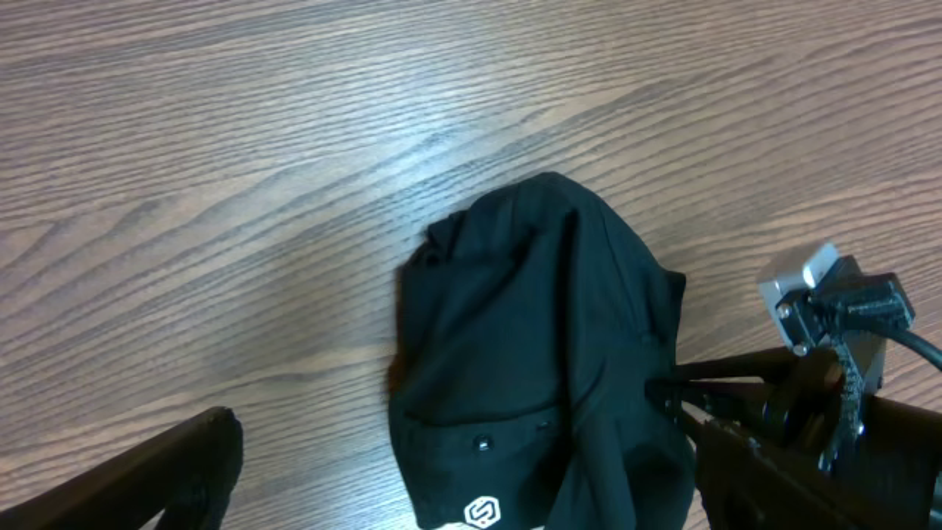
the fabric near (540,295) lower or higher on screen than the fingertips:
higher
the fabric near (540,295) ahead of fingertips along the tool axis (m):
0.17
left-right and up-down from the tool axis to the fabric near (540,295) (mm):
40 right and 64 down
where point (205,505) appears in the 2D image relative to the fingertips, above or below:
below
